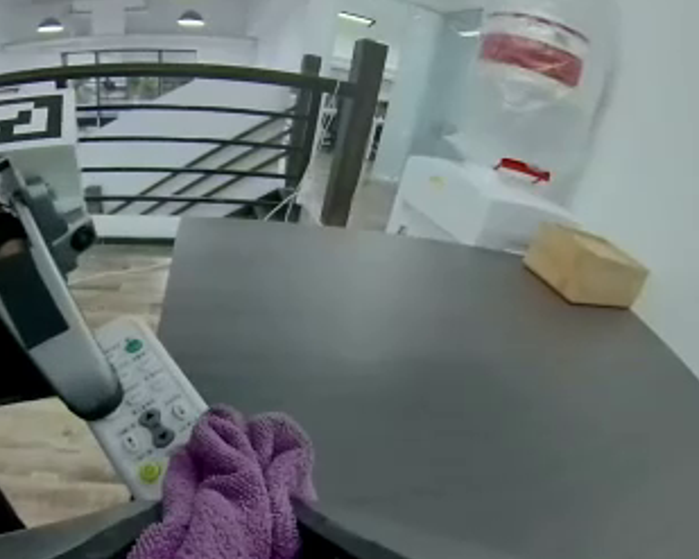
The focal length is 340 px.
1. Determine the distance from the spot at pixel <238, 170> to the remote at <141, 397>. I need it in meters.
2.681 m or so.
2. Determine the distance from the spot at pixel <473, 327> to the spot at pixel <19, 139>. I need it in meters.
0.394 m or so.
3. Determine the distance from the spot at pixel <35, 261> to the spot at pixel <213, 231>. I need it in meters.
0.292 m or so.
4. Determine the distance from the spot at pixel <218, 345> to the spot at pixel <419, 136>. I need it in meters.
4.316 m or so.
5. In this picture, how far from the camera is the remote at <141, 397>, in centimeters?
Approximately 12.0 cm.
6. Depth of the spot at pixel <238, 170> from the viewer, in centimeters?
I'd say 253.3 cm.
